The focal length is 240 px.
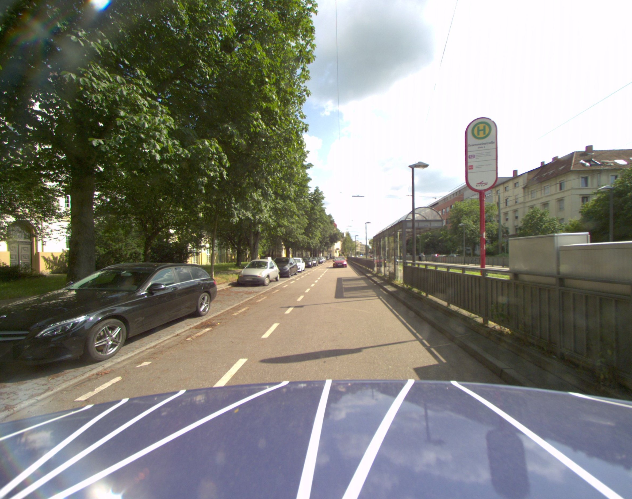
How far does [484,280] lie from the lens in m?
3.93

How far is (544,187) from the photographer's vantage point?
45.2 m

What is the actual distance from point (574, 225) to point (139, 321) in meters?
41.4

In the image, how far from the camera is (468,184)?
14.5 feet

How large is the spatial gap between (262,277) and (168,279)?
7409mm

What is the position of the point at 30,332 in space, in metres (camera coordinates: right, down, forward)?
(-3.80, 1.12, 3.43)

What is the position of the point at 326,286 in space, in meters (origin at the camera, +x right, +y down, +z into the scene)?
(0.61, 2.03, 13.30)

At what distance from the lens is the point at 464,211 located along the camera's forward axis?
4742cm

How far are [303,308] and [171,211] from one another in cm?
1382

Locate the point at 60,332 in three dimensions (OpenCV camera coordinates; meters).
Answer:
(-3.46, 1.13, 3.47)

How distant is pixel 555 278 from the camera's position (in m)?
2.66

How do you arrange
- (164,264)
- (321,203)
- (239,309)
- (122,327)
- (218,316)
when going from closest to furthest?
(122,327) → (218,316) → (239,309) → (164,264) → (321,203)

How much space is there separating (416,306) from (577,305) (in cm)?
459

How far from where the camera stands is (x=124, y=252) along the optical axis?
25.1 metres

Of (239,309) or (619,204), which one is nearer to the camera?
(239,309)

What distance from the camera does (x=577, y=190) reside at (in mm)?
39115

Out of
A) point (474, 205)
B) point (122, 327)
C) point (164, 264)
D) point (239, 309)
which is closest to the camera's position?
point (122, 327)

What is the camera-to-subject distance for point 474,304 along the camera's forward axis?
4.31m

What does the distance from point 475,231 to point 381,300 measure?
4016 cm

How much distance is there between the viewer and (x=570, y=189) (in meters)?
39.5

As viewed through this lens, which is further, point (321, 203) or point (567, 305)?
point (321, 203)

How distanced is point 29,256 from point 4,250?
1991 millimetres

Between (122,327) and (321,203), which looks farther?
(321,203)
